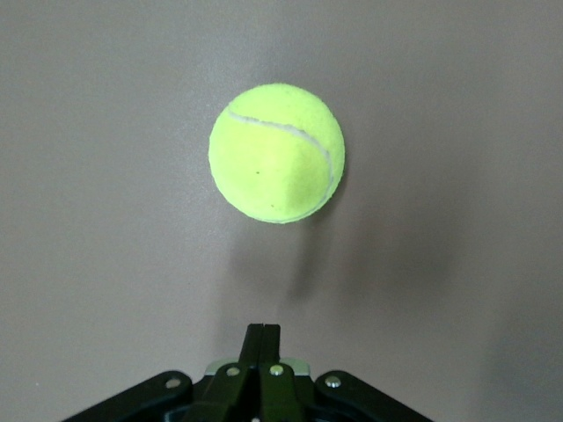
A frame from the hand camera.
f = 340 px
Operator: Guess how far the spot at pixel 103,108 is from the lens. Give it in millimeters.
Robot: 198mm
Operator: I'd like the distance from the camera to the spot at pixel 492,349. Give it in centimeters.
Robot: 21.0cm
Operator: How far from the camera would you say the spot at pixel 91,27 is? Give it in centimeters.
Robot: 19.3cm
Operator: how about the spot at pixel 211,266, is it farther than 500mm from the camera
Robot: no
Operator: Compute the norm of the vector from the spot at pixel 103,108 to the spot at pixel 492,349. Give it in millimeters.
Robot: 277mm
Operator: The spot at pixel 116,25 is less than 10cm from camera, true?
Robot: no
